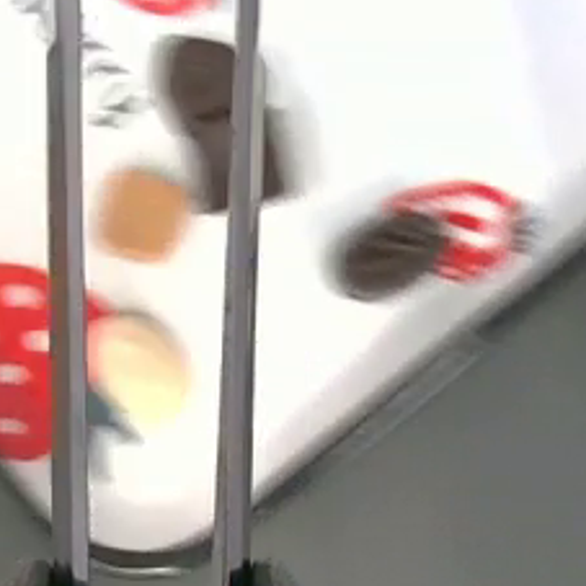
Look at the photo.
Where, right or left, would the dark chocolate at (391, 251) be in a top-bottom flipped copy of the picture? Right.
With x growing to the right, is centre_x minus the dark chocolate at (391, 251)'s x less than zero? Yes.
